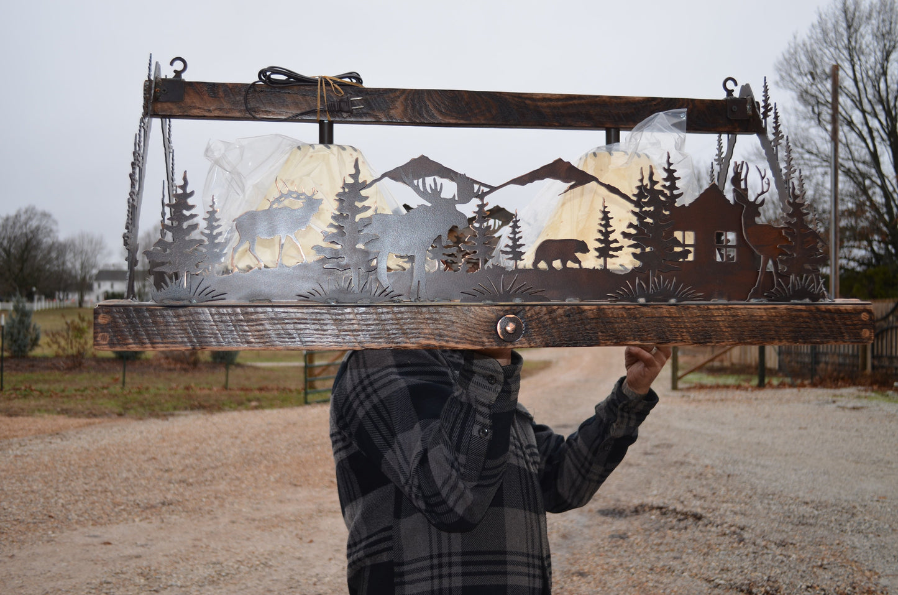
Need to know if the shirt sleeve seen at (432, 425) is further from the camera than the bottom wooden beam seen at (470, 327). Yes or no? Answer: yes
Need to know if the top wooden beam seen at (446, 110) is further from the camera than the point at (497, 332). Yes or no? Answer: yes
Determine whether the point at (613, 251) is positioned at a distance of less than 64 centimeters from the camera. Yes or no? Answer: no
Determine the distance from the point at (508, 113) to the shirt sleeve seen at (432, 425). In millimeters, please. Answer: The segment joining the point at (508, 113) and the shirt sleeve seen at (432, 425) has a length of 613 millimeters.
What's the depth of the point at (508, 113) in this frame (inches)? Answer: The depth of the point at (508, 113) is 59.0 inches.
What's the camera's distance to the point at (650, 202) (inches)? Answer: The point at (650, 202) is at a depth of 50.2 inches.
